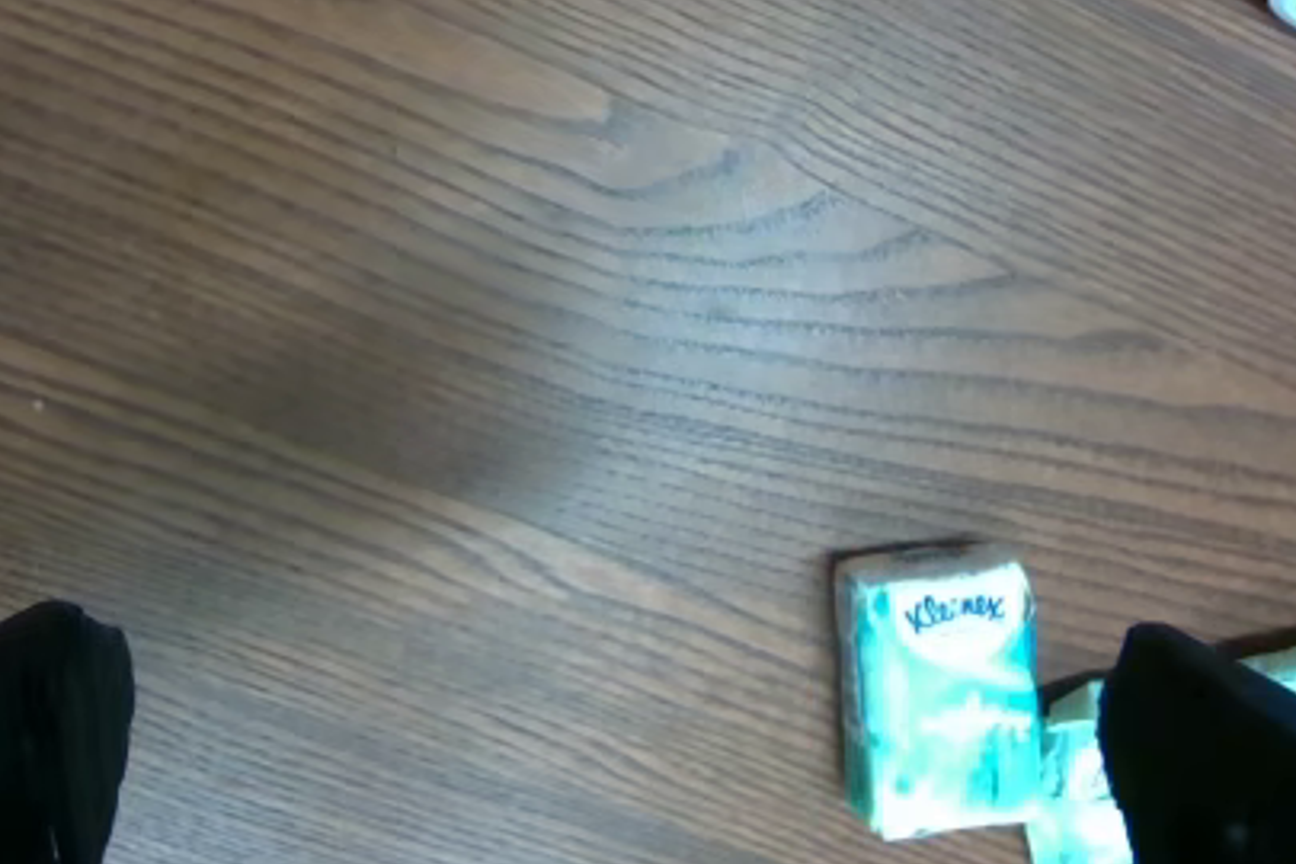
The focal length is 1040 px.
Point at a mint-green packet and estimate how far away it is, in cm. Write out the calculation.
Position in the image: (932, 603)
Opposite edges: (841, 698), (1033, 687)
Size in pixels = sqrt((1033 - 841)^2 + (698 - 687)^2) = 192 px
Actual size ≈ 5.2 cm
Depth = focal length * actual size / size in pixels = 1040 * 5.2 / 192 = 28.2 cm
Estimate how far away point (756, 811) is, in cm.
31.1
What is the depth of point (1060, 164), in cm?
31.2
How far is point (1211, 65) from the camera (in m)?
0.318
